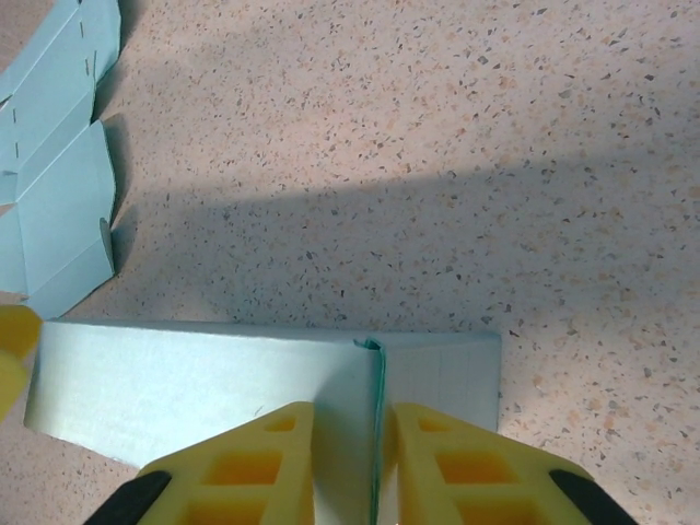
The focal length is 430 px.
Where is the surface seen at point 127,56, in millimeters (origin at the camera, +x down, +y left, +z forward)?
(-174, 186, 351)

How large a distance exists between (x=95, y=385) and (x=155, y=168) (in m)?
0.213

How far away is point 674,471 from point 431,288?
10.4 centimetres

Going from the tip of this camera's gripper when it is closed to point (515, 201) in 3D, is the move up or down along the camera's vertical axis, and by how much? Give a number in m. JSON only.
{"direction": "up", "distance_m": 0.061}

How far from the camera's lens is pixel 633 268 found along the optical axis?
150 millimetres

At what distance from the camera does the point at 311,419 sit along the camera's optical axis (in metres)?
0.082

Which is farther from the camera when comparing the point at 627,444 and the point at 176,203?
the point at 176,203

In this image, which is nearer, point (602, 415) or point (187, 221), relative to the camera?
point (602, 415)

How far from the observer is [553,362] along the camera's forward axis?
0.161 metres

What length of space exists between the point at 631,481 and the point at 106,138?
1.341 ft

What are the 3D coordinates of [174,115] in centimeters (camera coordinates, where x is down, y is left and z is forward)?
(-10.9, 12.8, 30.7)

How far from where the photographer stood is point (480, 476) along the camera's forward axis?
7.1cm

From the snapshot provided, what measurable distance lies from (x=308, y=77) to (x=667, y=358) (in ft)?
0.703

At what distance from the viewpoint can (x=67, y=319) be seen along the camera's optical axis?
160mm

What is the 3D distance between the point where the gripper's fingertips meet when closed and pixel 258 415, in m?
0.025

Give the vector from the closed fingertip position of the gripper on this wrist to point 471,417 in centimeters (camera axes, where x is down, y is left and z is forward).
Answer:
(1.5, -3.8, 4.7)

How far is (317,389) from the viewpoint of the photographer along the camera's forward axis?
0.094 m

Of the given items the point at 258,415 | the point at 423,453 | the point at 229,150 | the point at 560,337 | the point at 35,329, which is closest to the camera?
the point at 423,453

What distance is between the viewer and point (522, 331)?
168mm

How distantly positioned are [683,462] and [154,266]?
0.991 ft

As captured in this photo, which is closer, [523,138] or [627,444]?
[627,444]

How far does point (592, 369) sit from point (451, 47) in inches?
5.93

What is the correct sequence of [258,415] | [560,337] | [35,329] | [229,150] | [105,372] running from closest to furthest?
[258,415], [105,372], [560,337], [35,329], [229,150]

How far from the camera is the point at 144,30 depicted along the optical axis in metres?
0.340

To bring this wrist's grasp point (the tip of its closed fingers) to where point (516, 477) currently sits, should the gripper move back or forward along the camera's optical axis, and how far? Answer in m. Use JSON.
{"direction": "back", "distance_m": 0.031}

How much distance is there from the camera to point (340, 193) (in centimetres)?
22.2

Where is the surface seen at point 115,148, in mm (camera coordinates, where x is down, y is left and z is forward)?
(-97, 192, 346)
